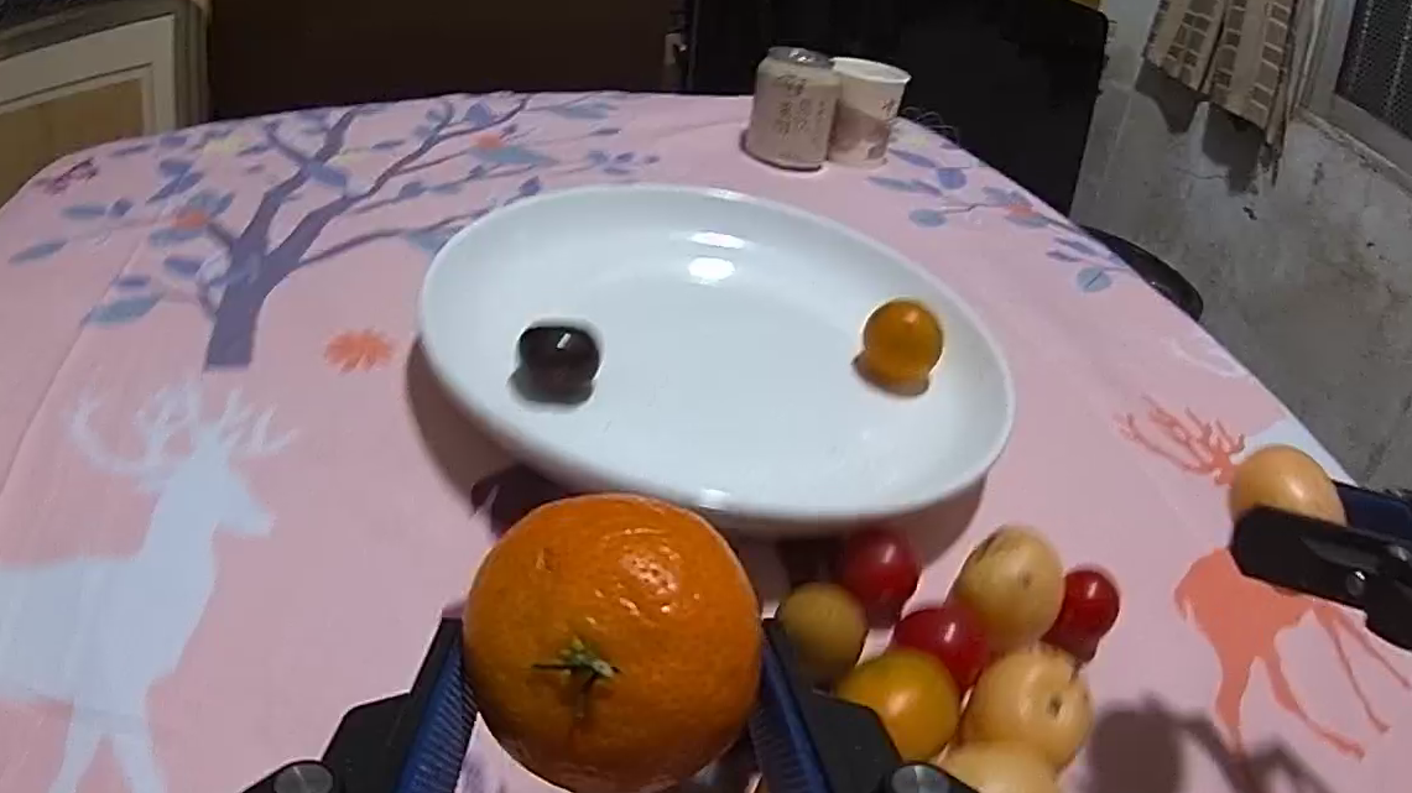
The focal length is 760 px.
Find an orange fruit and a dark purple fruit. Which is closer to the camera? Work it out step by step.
Orange fruit: pixel (609, 622), depth ≈ 9.9 cm
Dark purple fruit: pixel (555, 355), depth ≈ 28.4 cm
Compare the depths: 9.9 < 28.4
Closer to the camera: orange fruit
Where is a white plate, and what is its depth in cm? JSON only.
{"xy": [727, 309], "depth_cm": 37.1}
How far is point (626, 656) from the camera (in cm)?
9.8
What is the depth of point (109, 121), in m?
1.022
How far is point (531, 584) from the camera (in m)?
0.104
